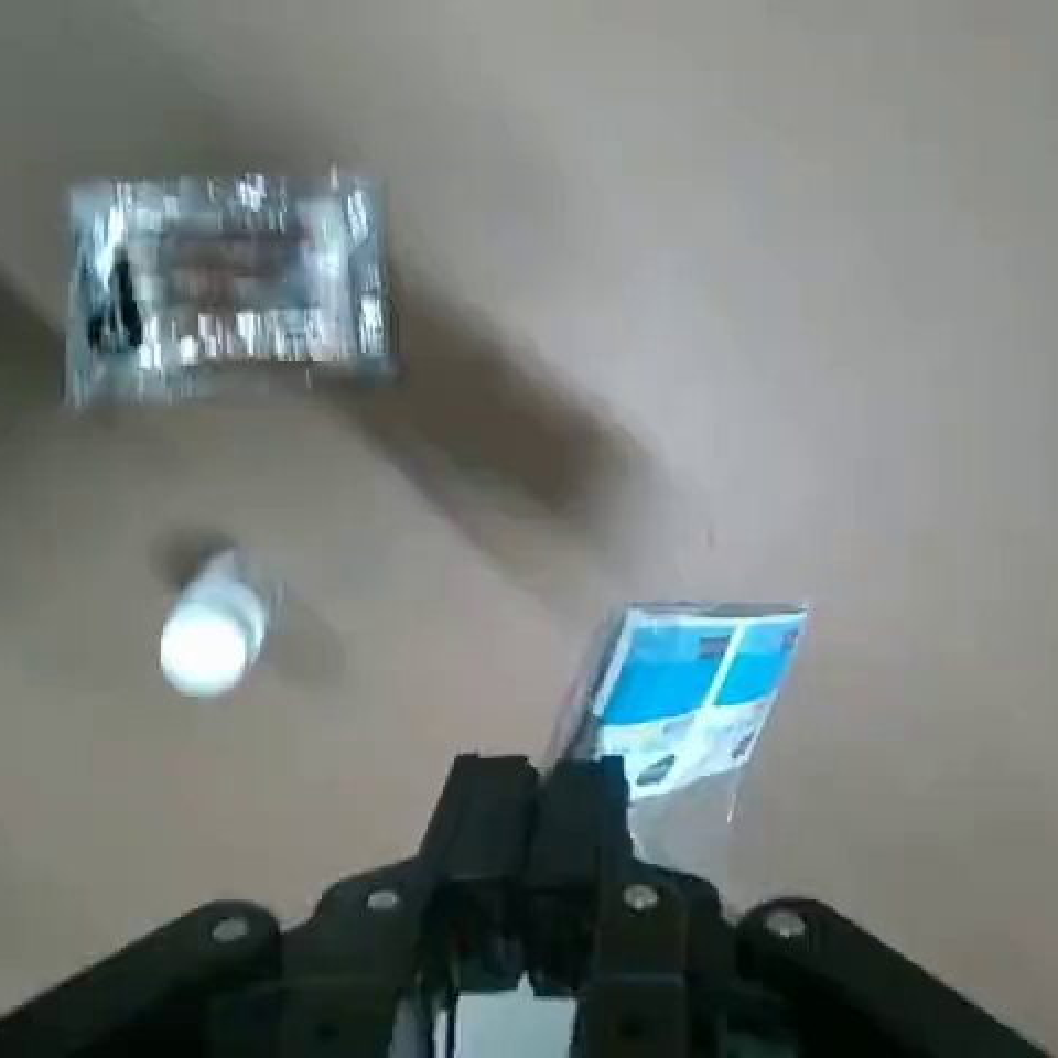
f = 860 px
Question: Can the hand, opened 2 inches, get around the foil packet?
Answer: no

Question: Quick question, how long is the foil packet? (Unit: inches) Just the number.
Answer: 4.4

